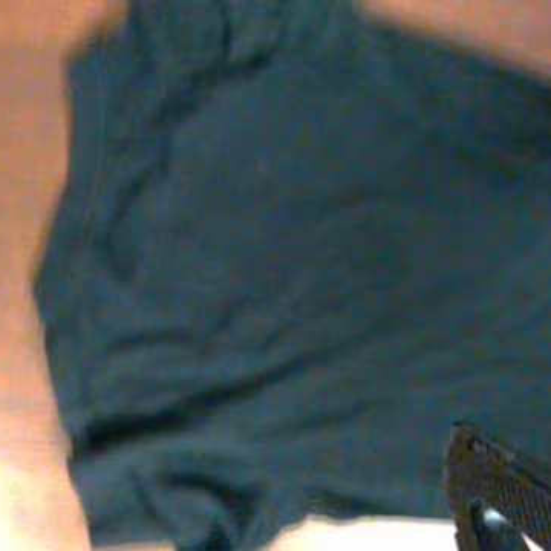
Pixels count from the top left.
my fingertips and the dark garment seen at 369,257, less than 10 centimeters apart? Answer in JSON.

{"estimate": false}

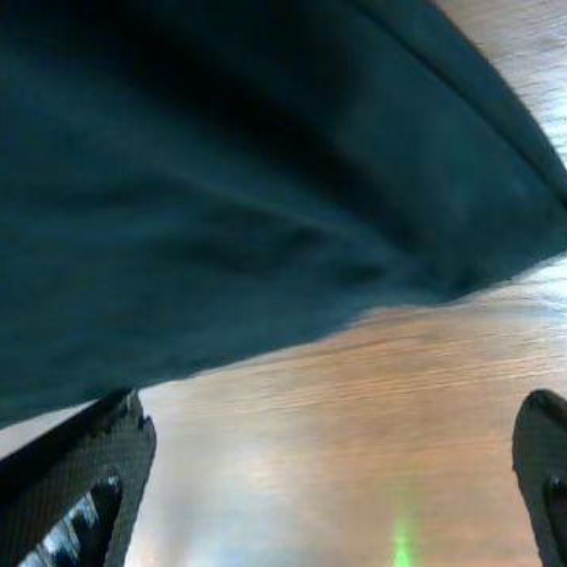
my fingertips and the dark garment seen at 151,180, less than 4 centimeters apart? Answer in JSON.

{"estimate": false}

